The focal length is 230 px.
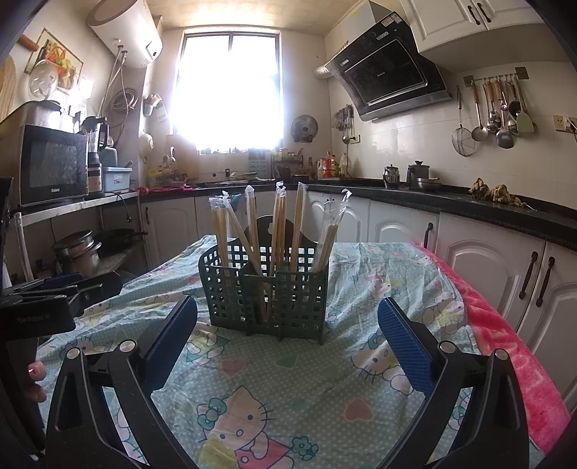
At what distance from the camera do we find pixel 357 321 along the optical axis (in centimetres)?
32.0

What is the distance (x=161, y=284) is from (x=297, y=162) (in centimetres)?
193.0

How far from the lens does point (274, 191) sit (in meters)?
1.664

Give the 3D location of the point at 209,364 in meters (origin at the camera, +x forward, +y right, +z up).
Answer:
(0.236, -0.100, -0.164)

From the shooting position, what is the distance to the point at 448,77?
781 mm

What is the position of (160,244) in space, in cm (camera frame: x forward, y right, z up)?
(147.7, -95.4, -7.5)

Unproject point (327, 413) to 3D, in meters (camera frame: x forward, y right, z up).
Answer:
(0.168, 0.039, -0.177)

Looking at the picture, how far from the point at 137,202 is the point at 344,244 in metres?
1.422

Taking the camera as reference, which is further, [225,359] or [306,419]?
[225,359]

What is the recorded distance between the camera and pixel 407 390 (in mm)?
177

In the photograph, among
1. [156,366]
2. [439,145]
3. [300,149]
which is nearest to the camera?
[156,366]

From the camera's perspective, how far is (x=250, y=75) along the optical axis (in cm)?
194.4

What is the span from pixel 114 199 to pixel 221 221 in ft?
3.393

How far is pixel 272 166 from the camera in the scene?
2.123 m

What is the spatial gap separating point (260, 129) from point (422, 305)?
2182 mm

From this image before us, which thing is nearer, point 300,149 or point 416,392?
point 416,392

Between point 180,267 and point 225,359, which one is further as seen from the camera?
point 180,267

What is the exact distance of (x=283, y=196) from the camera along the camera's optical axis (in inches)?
12.90

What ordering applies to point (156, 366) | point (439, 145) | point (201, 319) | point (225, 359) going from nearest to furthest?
point (156, 366)
point (225, 359)
point (201, 319)
point (439, 145)

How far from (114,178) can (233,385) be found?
1387 millimetres

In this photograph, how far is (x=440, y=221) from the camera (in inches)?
23.81

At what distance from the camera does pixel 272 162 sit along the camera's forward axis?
6.948ft

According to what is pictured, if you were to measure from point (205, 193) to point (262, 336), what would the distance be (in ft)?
4.603
